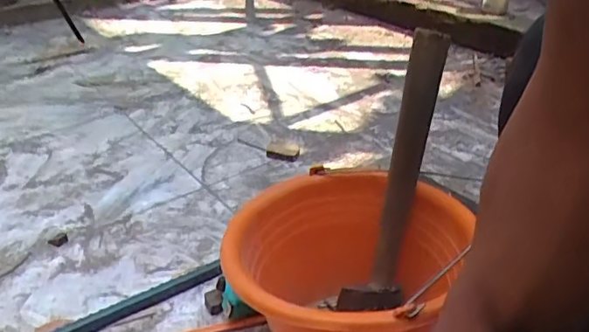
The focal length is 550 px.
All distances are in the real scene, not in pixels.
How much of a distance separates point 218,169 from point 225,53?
0.448 metres

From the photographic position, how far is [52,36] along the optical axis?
1.688m

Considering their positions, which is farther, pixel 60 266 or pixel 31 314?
pixel 60 266

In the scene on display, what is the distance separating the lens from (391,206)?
0.596 metres

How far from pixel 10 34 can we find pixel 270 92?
3.259 ft

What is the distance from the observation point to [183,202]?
901mm

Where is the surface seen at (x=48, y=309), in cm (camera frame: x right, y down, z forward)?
(-31.6, 18.4, 71.2)

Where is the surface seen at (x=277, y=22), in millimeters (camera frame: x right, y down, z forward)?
(-42, -358, 1382)

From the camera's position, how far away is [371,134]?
1017mm

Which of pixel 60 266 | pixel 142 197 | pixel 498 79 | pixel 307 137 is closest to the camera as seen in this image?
pixel 60 266

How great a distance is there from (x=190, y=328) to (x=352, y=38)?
86.7 centimetres

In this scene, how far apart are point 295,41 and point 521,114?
3.439 feet

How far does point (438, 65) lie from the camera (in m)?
0.567

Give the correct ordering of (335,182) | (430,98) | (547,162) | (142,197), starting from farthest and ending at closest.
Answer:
1. (142,197)
2. (335,182)
3. (430,98)
4. (547,162)

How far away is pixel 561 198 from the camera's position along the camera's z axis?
0.261m

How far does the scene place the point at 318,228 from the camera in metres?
0.657

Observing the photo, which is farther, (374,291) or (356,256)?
(356,256)

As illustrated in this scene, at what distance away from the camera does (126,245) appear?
0.815m

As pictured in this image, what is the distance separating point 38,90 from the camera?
1.305m

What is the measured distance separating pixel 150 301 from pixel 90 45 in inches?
45.58

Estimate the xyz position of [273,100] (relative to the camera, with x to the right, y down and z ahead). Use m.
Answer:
(-0.041, -0.132, 1.114)

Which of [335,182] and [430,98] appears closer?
[430,98]

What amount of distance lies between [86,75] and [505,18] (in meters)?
1.024
